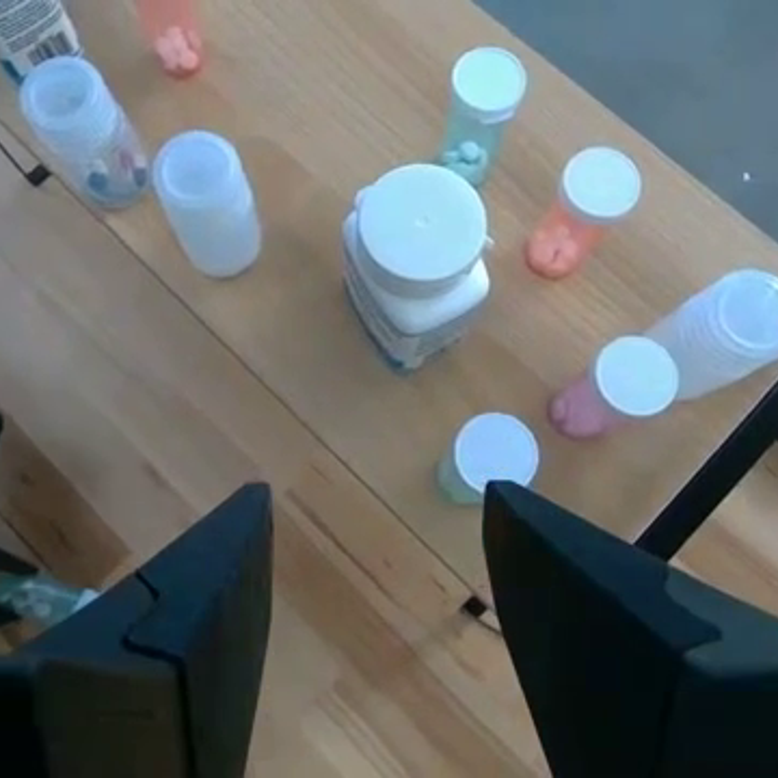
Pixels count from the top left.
Prompt: Ignore everything else; how wide is the white-capped vial at (72, 109)?
(A) 29.4 centimeters
(B) 6.5 centimeters
(C) 13.8 centimeters
(D) 3.1 centimeters
Response: D

